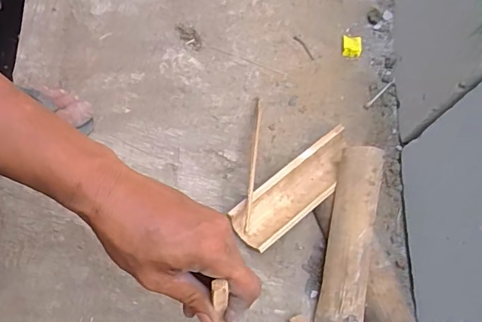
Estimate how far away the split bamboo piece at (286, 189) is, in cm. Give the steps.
Edges: (236, 233), (345, 142)
Real span: about 18.0 cm
Apparent span = sqrt((345 - 236)^2 + (233 - 142)^2) = 142 px
Focal length: about 450 px
Depth = focal length * real span / apparent span = 450 * 18.0 / 142 = 57.0 cm
